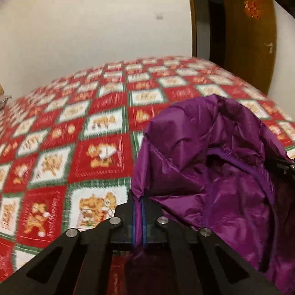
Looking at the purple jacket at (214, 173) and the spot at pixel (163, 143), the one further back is the purple jacket at (214, 173).
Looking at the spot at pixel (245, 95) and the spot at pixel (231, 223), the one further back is the spot at pixel (245, 95).
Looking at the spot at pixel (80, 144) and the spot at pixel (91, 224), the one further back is the spot at pixel (80, 144).
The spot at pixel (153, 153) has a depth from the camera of 13 centimetres.
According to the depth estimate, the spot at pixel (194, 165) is 14 centimetres from the camera.
